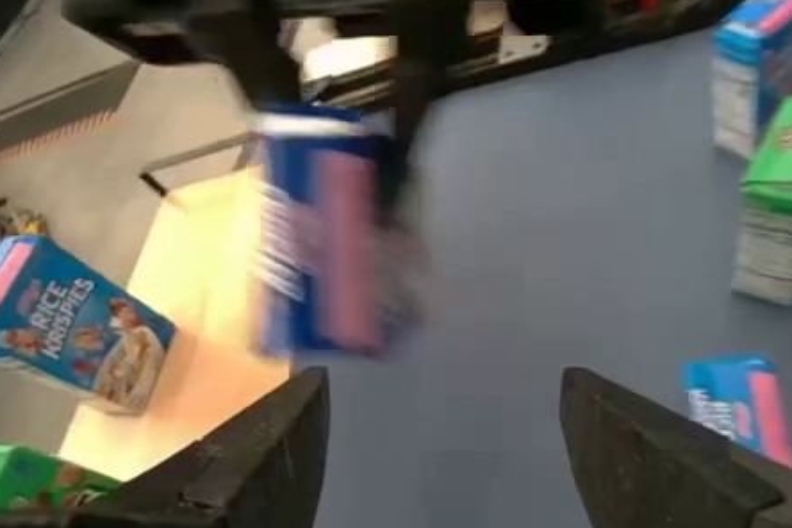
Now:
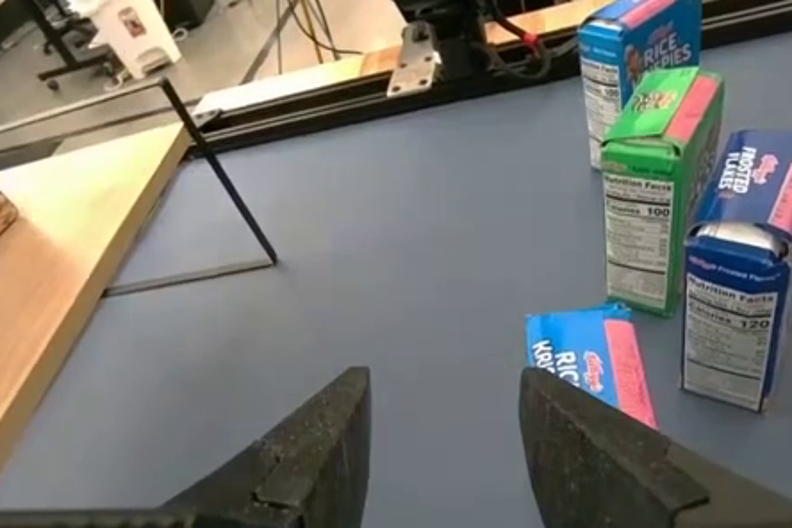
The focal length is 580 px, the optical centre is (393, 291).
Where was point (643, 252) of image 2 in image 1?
[776, 265]
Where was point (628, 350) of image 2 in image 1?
[769, 400]
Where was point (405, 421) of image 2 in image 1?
[555, 402]
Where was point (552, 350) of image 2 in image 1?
[708, 399]
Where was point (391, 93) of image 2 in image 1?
[504, 59]
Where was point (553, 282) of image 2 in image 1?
[683, 272]
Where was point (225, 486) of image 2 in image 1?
on the gripper
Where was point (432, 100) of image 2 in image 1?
[547, 62]
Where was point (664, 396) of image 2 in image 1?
[789, 387]
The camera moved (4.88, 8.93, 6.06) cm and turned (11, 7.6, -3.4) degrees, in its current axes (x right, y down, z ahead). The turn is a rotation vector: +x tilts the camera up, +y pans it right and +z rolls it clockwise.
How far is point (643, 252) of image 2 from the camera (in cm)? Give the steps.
In image 1: (776, 265)
Lens distortion: small
Corrected for the turn = (776, 265) rotated by (-11, -7.6, 3.4) degrees = (675, 394)
Parallax in y = 394 - 252 = 142 px
Pixels from centre = 394 - 291 = 103 px
Depth = (focal length * move down - pixels from centre * move ahead) / parallax = (580 * 8.93 - 103 * 6.06) / 142 = (5179.4 - 624.18) / 142 = 4555.22 / 142 = 32.1 cm
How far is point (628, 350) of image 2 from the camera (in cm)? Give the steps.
In image 1: (769, 400)
Lens distortion: small
Corrected for the turn = (769, 400) rotated by (-11, -7.6, 3.4) degrees = (675, 528)
Parallax in y = 528 - 350 = 178 px
Pixels from centre = 528 - 291 = 237 px
Depth = (focal length * move down - pixels from centre * move ahead) / parallax = (580 * 8.93 - 237 * 6.06) / 178 = (5179.4 - 1436.22) / 178 = 3743.18 / 178 = 21.0 cm
